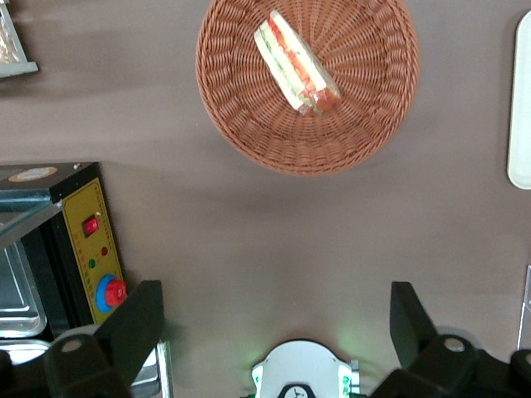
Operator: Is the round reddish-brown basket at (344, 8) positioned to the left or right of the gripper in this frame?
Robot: right
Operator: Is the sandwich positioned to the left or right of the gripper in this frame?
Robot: right
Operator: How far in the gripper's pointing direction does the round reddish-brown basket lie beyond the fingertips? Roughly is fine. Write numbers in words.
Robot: fifteen inches
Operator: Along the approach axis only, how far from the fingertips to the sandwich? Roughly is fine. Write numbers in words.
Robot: twelve inches
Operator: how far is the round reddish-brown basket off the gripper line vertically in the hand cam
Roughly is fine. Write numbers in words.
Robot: up: eight inches
